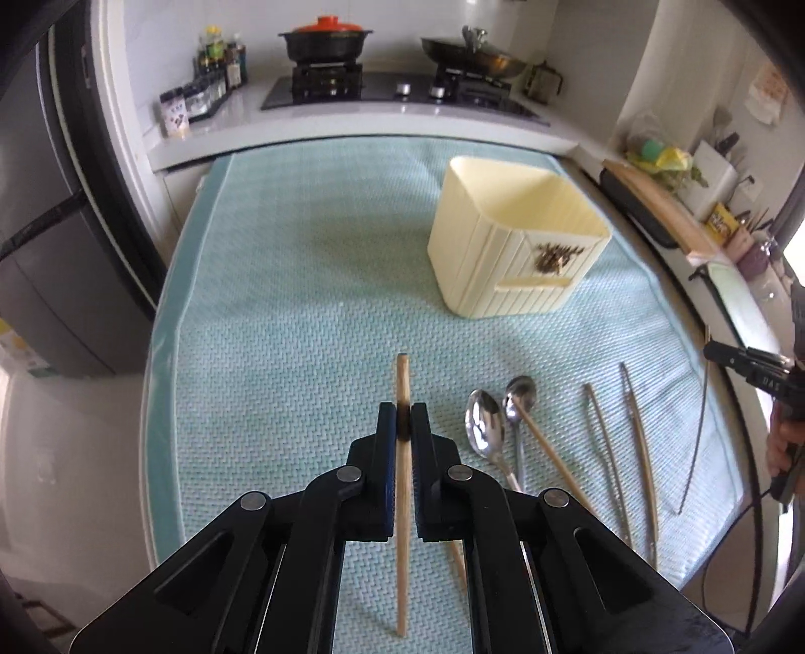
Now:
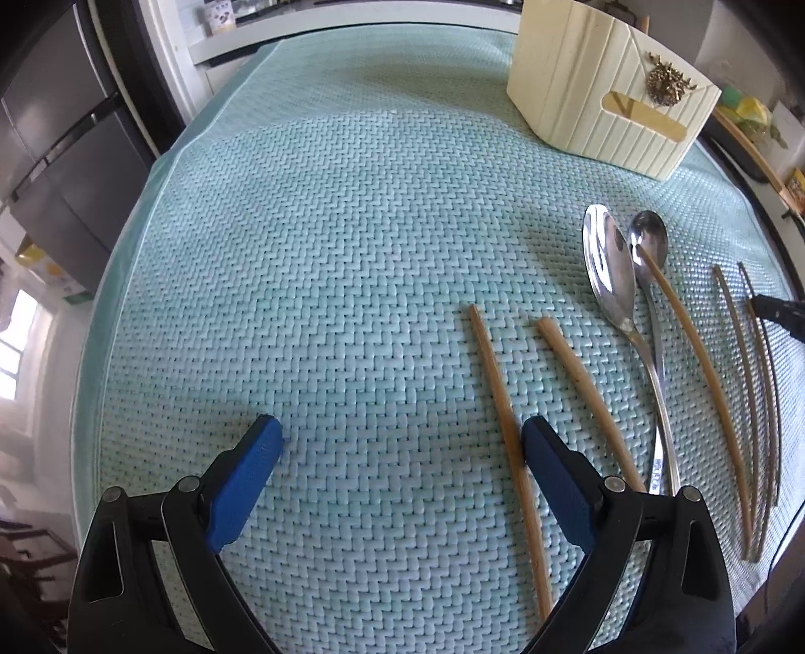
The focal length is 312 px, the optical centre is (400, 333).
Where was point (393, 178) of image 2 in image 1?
[347, 375]
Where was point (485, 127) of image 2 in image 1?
[408, 309]
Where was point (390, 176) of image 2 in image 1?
[345, 373]
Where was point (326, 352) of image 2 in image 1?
hidden
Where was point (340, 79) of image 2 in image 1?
[293, 241]
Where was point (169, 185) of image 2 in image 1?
[180, 365]
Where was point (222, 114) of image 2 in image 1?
[198, 274]
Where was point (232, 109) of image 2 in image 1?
[205, 269]
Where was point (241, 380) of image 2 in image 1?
hidden
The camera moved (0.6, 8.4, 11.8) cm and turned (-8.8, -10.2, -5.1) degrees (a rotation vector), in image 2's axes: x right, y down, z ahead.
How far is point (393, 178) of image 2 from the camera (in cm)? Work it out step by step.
Match in image 1: (347, 375)
Lens distortion: too large to triangulate
Estimated depth ≈ 16.7 cm
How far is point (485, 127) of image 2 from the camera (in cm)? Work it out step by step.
Match in image 1: (408, 309)
Lens distortion: too large to triangulate
Estimated depth ≈ 19.2 cm
